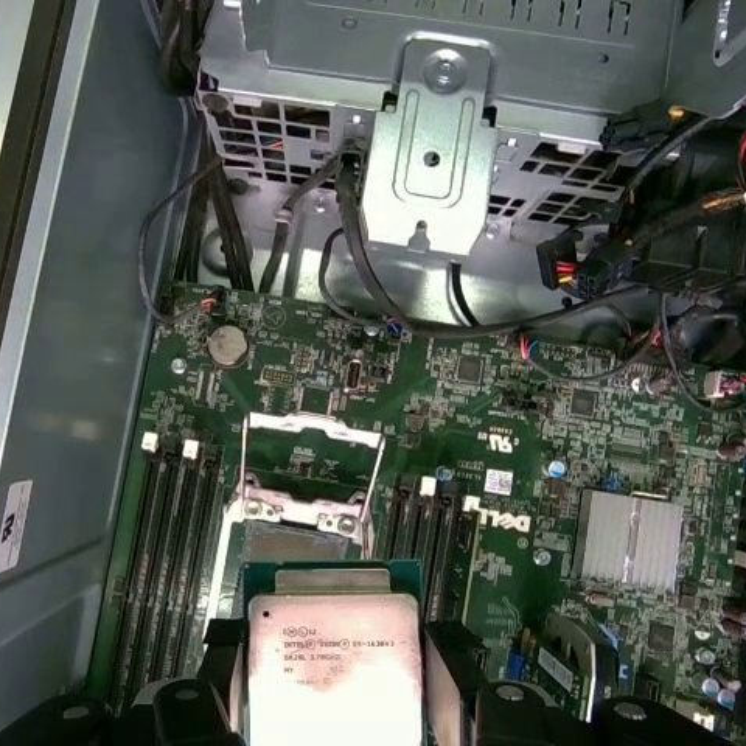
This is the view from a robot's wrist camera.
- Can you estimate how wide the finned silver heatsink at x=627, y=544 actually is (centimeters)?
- Something like 4.6 cm.
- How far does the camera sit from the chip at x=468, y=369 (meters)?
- Somewhere near 0.311 m.
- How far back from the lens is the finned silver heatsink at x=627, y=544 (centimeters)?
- The camera is 28.8 cm from the finned silver heatsink at x=627, y=544.
